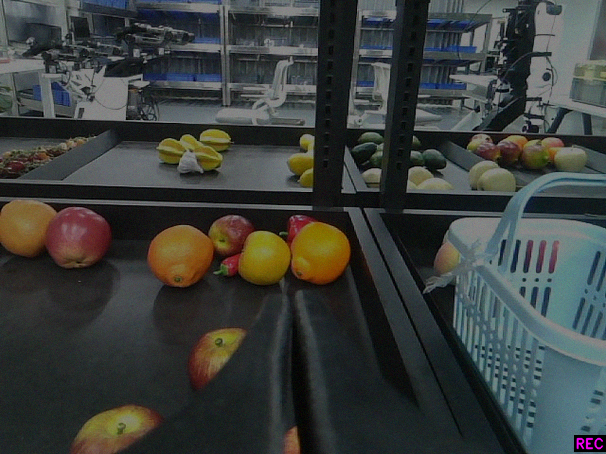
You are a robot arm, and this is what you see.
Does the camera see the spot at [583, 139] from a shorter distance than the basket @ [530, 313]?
no

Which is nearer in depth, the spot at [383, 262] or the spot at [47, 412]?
the spot at [47, 412]

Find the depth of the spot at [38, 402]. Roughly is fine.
48 cm

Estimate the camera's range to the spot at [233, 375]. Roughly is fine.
8 cm

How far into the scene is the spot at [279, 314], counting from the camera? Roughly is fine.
10 cm

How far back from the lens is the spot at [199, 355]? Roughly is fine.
45 cm

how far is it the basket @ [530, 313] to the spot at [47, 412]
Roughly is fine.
46 cm

